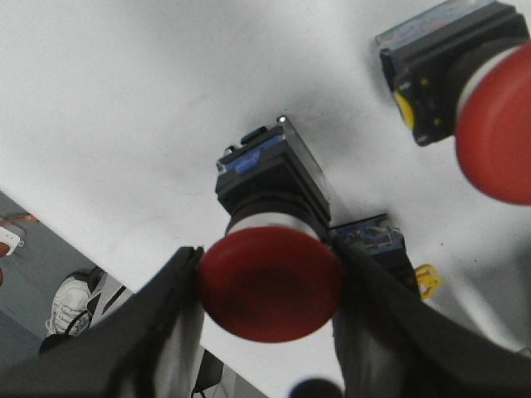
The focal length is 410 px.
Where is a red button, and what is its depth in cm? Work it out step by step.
Position in the image: (271, 281)
Opposite edges: (199, 284), (341, 284)
Size in pixels = 341 - 199 = 142 px
Real size ~ 3.8 cm
Depth = focal length * real size / size in pixels = 410 * 3.8 / 142 = 11.0 cm
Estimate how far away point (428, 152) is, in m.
0.171
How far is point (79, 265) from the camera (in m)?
1.148
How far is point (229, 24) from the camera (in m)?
0.145
